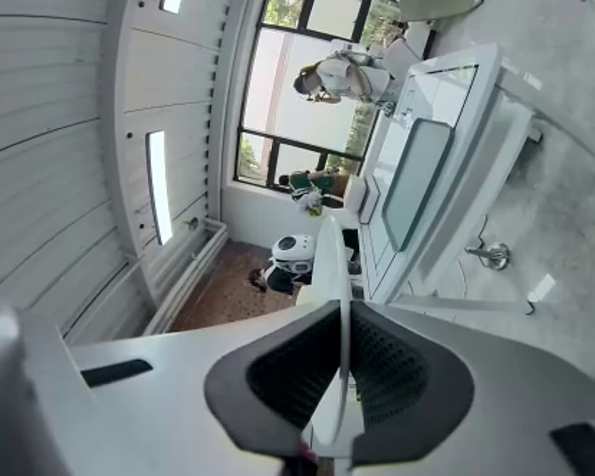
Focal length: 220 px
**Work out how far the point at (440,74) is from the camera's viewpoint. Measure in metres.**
about 0.396 m

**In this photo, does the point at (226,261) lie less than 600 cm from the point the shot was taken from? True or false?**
true

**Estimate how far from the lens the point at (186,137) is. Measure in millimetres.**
about 2692 mm

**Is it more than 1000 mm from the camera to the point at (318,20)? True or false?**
true

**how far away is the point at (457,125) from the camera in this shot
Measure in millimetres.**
about 321 mm

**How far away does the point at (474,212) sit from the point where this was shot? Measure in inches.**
about 19.0 in

